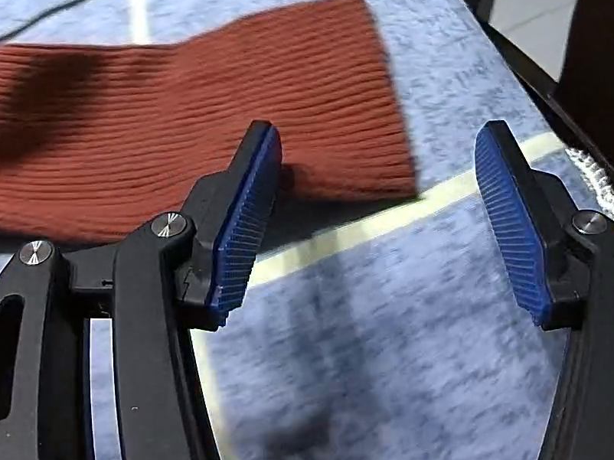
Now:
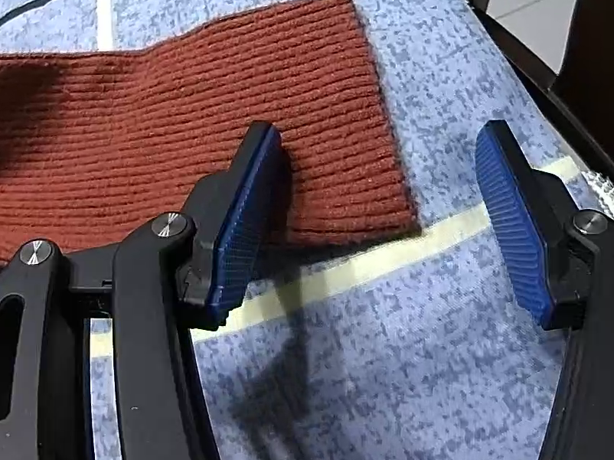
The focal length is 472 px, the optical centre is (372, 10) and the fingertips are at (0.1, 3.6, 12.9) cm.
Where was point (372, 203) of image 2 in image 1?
[379, 168]
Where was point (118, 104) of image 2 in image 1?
[154, 90]
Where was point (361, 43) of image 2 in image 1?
[372, 35]
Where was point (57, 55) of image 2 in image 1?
[95, 47]
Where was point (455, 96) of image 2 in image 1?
[453, 76]
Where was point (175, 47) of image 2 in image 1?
[207, 41]
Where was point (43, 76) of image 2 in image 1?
[82, 65]
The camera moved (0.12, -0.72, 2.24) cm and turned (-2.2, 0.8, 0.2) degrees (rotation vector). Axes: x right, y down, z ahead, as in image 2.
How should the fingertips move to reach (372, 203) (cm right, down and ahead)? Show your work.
Same point in image 1: (379, 168)
Lens distortion: too large to triangulate
Depth by eye ≈ 11.1 cm
Right of the camera ≈ 0.0 cm
Down from the camera ≈ 4.8 cm
From the fingertips = (right, down, depth) − fingertips = (0.0, 4.8, 11.1) − (0.1, 3.6, 12.9) = (-0.1, 1.2, -1.8) cm
Between the fingers? yes
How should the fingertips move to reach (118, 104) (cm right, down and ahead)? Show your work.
Same point in image 1: (154, 90)
Lens distortion: too large to triangulate
Depth by eye ≈ 13.9 cm
Right of the camera ≈ -8.5 cm
Down from the camera ≈ 3.1 cm
From the fingertips = (right, down, depth) − fingertips = (-8.5, 3.1, 13.9) − (0.1, 3.6, 12.9) = (-8.6, -0.5, 1.0) cm
Between the fingers? no
